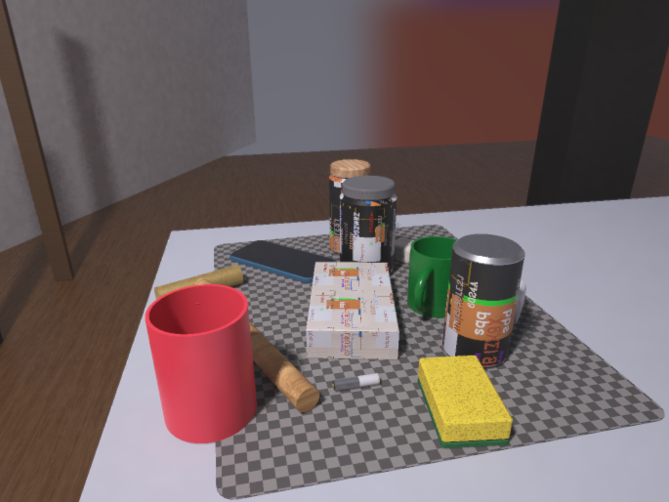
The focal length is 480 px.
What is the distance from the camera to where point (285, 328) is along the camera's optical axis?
1.818 feet

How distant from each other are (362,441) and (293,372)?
3.44 inches

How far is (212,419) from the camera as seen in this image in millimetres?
390

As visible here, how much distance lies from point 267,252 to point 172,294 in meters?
0.317

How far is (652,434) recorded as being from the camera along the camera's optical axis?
0.412 metres

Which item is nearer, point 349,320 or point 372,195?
point 349,320

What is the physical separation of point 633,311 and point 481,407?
312 mm

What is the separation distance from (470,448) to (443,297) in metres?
0.199

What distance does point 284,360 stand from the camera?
459 mm

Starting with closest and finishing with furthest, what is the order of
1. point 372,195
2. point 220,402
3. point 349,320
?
point 220,402, point 349,320, point 372,195

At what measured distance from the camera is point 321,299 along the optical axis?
1.786 feet

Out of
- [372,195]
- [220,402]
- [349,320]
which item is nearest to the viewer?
[220,402]

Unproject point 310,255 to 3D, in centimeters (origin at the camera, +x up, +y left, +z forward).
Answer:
(-0.7, 3.7, 71.8)

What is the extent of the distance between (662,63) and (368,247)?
60.47 inches

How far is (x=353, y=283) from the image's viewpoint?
0.578 metres

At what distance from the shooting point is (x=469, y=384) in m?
0.425

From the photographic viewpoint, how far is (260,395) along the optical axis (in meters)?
0.452

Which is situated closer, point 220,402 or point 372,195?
point 220,402

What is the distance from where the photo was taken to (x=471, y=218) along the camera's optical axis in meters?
0.885

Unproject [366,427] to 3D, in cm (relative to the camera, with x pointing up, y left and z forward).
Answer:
(-15.2, -2.7, 41.6)

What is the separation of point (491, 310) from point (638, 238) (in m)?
0.487

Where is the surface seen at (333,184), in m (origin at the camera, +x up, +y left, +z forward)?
(0.096, 0.002, 0.694)
